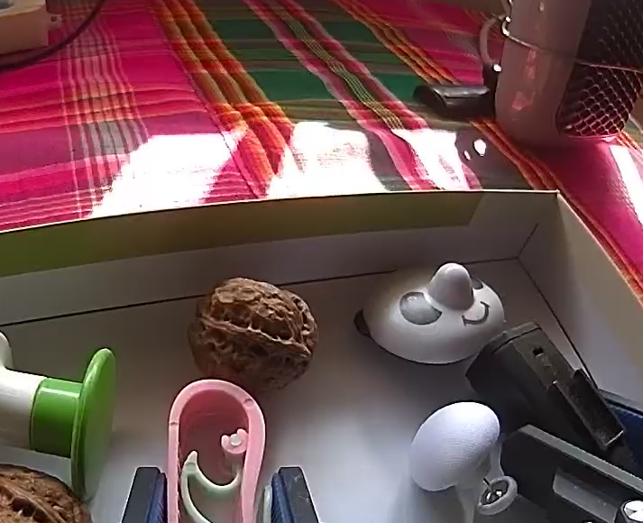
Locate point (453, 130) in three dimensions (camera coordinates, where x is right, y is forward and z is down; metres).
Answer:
(0.071, 0.284, -0.070)

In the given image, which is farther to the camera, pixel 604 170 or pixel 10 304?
pixel 604 170

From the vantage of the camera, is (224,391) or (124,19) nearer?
(224,391)

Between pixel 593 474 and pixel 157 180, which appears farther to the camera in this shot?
pixel 157 180

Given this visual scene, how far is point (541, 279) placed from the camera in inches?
7.88

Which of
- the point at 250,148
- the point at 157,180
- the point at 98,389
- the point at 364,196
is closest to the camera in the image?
the point at 98,389

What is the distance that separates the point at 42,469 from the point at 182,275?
0.215ft

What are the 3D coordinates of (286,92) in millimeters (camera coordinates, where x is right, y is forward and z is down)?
(-15, 272, -86)

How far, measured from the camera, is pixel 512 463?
133 mm

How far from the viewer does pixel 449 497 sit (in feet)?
0.445

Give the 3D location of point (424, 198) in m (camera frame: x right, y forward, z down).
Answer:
(0.031, 0.167, -0.019)

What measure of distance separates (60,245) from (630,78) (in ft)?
1.000

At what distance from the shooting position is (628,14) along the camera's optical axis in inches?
9.40

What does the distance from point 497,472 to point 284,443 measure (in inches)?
2.38

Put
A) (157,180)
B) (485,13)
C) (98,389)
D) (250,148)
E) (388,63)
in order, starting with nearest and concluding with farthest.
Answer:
(98,389)
(157,180)
(250,148)
(388,63)
(485,13)

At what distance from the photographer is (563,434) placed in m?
0.133

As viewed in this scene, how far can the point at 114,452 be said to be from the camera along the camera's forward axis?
0.121 m

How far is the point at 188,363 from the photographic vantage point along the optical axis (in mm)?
144

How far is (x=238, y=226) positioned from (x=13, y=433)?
0.256 ft

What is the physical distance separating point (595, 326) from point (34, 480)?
6.95 inches

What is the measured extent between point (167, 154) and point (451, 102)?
0.536ft

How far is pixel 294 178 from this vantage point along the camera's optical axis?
0.217 meters

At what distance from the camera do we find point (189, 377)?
14.1cm
